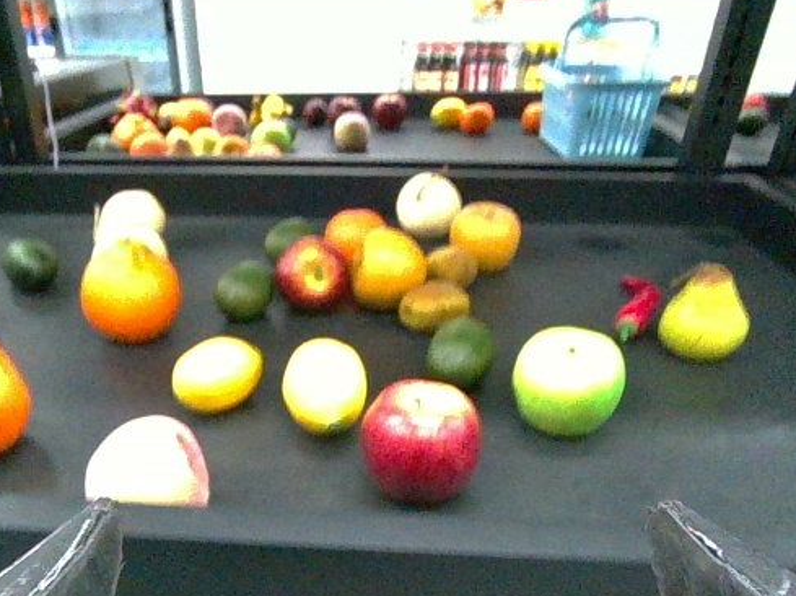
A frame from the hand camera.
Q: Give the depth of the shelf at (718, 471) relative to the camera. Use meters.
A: 0.487 meters
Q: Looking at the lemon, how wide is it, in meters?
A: 0.069 meters
